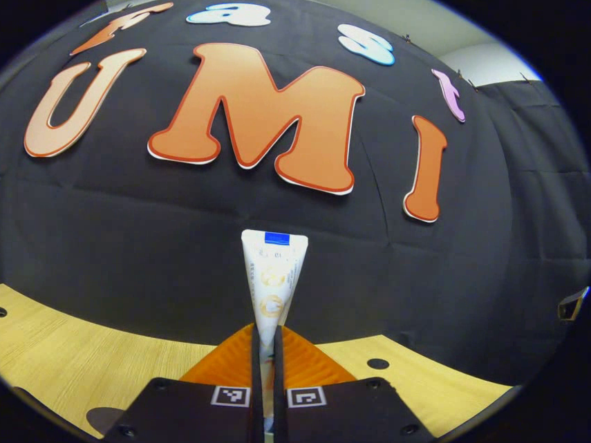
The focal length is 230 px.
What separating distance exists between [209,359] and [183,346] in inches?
17.71

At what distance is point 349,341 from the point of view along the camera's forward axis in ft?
1.953

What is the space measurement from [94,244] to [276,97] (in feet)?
1.678

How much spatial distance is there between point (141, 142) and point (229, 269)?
0.343m

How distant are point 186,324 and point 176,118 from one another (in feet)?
1.614

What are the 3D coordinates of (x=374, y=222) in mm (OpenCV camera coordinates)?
(203, 3, 536)

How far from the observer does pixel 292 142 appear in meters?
0.422

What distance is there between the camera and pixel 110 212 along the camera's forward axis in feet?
1.006

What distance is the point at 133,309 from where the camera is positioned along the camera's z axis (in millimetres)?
336

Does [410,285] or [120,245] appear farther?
[410,285]

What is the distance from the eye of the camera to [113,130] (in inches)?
11.24

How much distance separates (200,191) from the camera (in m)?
0.375

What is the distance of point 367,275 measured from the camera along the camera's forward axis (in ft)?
1.832

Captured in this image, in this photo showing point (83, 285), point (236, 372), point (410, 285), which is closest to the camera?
point (236, 372)

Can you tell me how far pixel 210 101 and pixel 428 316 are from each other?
1.126 m

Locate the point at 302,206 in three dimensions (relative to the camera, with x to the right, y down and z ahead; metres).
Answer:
(0.015, -0.034, 0.457)

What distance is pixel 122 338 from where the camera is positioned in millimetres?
317

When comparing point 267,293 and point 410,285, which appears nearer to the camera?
point 267,293

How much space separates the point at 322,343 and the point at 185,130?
701mm

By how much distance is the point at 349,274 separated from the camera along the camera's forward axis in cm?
53.2

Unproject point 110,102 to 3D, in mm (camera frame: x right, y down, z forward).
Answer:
(-377, -300, 270)

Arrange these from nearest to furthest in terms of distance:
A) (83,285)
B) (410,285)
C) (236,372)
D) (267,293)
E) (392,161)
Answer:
(236,372) < (267,293) < (83,285) < (392,161) < (410,285)

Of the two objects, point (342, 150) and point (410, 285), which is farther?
point (410, 285)
